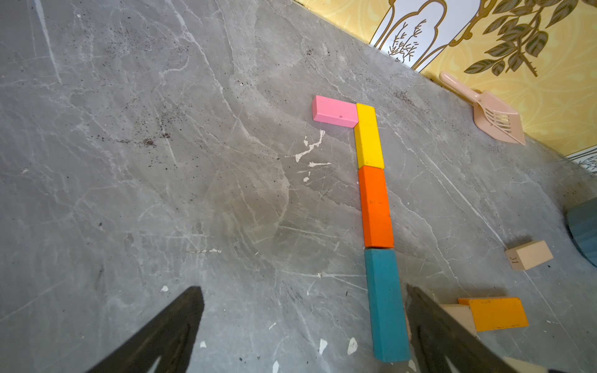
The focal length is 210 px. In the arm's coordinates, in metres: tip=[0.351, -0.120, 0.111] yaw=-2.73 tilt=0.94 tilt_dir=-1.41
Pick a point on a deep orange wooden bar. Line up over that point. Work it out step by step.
Deep orange wooden bar: at (377, 207)
Going straight down, the gripper lands at: (262, 291)
Offset right in the picture ~ 0.123 m
Offset up in the picture ~ 0.081 m
Picture right, in the arm's axes = (cos(yaw), sin(yaw)) = (cos(-2.73), sin(-2.73)) = (-0.916, -0.400)
Picture up, in the arm's axes = (-sin(yaw), cos(yaw)) = (0.400, -0.916)
Move = offset right * picture right + offset up * picture up = 0.123 * (-0.916, -0.400) + 0.081 * (0.400, -0.916) = (-0.080, -0.123) m
New position = tip + move = (0.351, -0.120) + (-0.080, -0.123) = (0.271, -0.243) m
Distance to move = sqrt((-0.080)**2 + (-0.123)**2) = 0.147 m
Lined up to begin with (within 0.02 m)? 0.147 >= 0.02, so no
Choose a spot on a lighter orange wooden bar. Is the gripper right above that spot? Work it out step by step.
Lighter orange wooden bar: at (494, 313)
Going straight down, the gripper lands at: (262, 291)
Offset right in the picture ~ 0.261 m
Offset up in the picture ~ -0.024 m
Picture right, in the arm's axes = (cos(yaw), sin(yaw)) = (cos(-2.73), sin(-2.73)) = (-0.916, -0.400)
Picture up, in the arm's axes = (-sin(yaw), cos(yaw)) = (0.400, -0.916)
Move = offset right * picture right + offset up * picture up = 0.261 * (-0.916, -0.400) + (-0.024) * (0.400, -0.916) = (-0.249, -0.082) m
New position = tip + move = (0.351, -0.120) + (-0.249, -0.082) = (0.102, -0.202) m
Distance to move = sqrt((-0.249)**2 + (-0.082)**2) = 0.262 m
Lined up (within 0.02 m)? 0.262 >= 0.02, so no
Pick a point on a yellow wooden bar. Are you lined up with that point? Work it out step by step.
Yellow wooden bar: at (369, 136)
Going straight down, the gripper lands at: (262, 291)
Offset right in the picture ~ 0.126 m
Offset up in the picture ~ 0.172 m
Picture right, in the arm's axes = (cos(yaw), sin(yaw)) = (cos(-2.73), sin(-2.73)) = (-0.916, -0.400)
Picture up, in the arm's axes = (-sin(yaw), cos(yaw)) = (0.400, -0.916)
Move = offset right * picture right + offset up * picture up = 0.126 * (-0.916, -0.400) + 0.172 * (0.400, -0.916) = (-0.047, -0.208) m
New position = tip + move = (0.351, -0.120) + (-0.047, -0.208) = (0.304, -0.328) m
Distance to move = sqrt((-0.047)**2 + (-0.208)**2) = 0.213 m
Lined up (within 0.02 m)? 0.213 >= 0.02, so no
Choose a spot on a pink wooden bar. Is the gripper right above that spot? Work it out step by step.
Pink wooden bar: at (334, 111)
Going straight down, the gripper lands at: (262, 291)
Offset right in the picture ~ 0.076 m
Offset up in the picture ~ 0.196 m
Picture right, in the arm's axes = (cos(yaw), sin(yaw)) = (cos(-2.73), sin(-2.73)) = (-0.916, -0.400)
Picture up, in the arm's axes = (-sin(yaw), cos(yaw)) = (0.400, -0.916)
Move = offset right * picture right + offset up * picture up = 0.076 * (-0.916, -0.400) + 0.196 * (0.400, -0.916) = (0.009, -0.210) m
New position = tip + move = (0.351, -0.120) + (0.009, -0.210) = (0.360, -0.330) m
Distance to move = sqrt(0.009**2 + (-0.210)**2) = 0.210 m
Lined up (within 0.02 m)? 0.210 >= 0.02, so no
